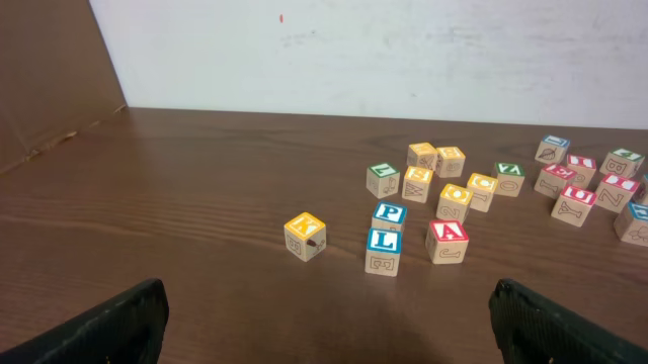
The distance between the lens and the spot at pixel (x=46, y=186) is 44 centimeters.
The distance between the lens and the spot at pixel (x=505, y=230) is 35 centimeters.
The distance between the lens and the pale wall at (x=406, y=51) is 54 centimeters.
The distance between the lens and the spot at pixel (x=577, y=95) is 54 centimeters.
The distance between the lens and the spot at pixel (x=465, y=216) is 36 centimeters.
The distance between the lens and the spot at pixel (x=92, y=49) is 59 centimeters.
